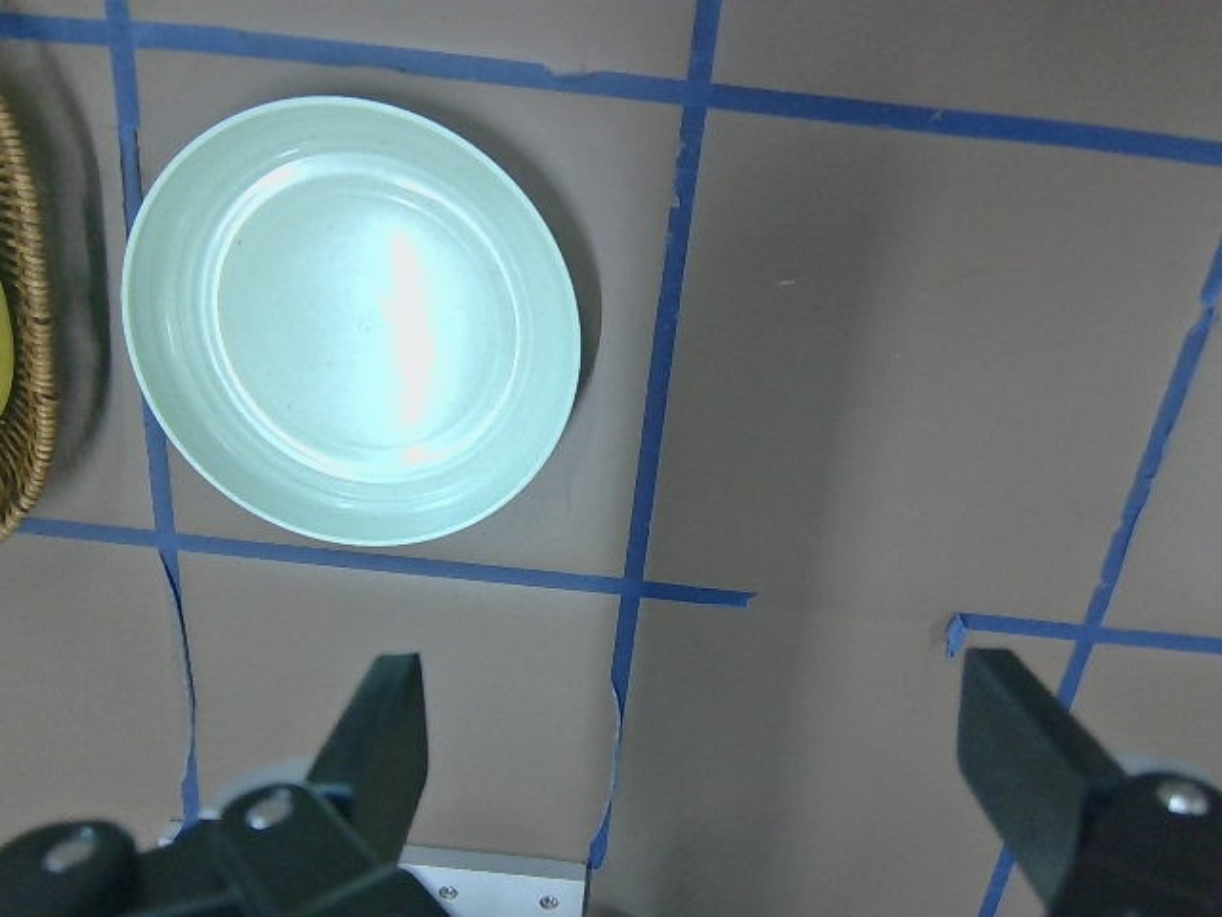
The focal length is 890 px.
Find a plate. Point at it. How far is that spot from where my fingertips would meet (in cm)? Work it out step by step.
Where the fingertips would meet: at (690, 673), depth: about 15.9 cm
Plate: at (350, 304), depth: about 39.5 cm
Forward = object depth - fingertip depth = 39.5 - 15.9 = 23.6 cm
Right of the fingertips: about -13.3 cm
Down from the fingertips: about -10.5 cm
Total distance = sqrt(forward^2 + right^2 + down^2) = sqrt(23.6^2 + (-13.3)^2 + (-10.5)^2) = 29.1 cm
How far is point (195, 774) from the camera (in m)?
0.51
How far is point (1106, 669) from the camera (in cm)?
47.0
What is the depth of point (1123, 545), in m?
0.44
